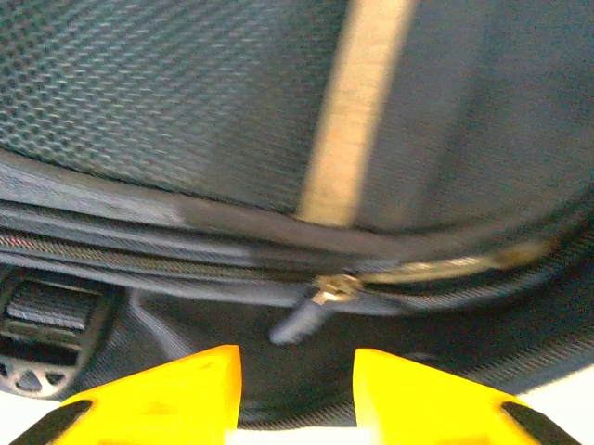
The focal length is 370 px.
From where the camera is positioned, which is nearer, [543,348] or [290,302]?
[543,348]

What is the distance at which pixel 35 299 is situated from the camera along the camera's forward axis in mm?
114

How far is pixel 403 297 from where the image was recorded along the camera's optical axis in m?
0.114

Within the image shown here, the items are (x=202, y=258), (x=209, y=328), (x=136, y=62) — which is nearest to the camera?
(x=136, y=62)

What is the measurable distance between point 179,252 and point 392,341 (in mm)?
76

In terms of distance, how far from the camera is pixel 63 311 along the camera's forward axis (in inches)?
4.51

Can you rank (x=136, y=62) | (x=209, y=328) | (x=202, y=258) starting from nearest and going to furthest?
(x=136, y=62), (x=202, y=258), (x=209, y=328)

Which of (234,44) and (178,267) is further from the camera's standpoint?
(178,267)

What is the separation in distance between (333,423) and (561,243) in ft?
0.283

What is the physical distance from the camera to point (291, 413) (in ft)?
0.383

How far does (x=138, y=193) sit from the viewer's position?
8.2 centimetres

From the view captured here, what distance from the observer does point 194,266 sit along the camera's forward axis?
4.15 inches

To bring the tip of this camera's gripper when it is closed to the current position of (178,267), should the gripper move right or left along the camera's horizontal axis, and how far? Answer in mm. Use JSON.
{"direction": "left", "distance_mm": 35}

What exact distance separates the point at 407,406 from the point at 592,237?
7.8 cm

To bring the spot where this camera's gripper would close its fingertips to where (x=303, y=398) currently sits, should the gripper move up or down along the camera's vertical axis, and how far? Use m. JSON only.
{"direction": "down", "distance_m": 0.021}

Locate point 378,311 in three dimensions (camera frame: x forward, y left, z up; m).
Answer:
(0.119, -0.027, -0.028)

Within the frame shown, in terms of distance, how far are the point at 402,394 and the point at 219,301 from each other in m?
0.075

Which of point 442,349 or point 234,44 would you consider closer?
point 234,44

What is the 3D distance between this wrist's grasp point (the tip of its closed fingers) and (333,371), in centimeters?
3.6

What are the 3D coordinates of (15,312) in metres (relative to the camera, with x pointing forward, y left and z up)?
(0.112, 0.087, -0.027)

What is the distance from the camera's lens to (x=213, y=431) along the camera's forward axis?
0.069 metres

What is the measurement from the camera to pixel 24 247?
102 millimetres

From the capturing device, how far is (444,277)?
113 mm

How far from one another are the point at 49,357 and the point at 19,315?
0.053 ft

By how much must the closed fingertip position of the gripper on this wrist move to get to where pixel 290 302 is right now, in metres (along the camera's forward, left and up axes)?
(0.025, 0.003, 0.011)

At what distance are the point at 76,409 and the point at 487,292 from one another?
10.7cm

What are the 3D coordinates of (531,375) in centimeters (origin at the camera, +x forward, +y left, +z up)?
(9.4, -6.1, -3.9)
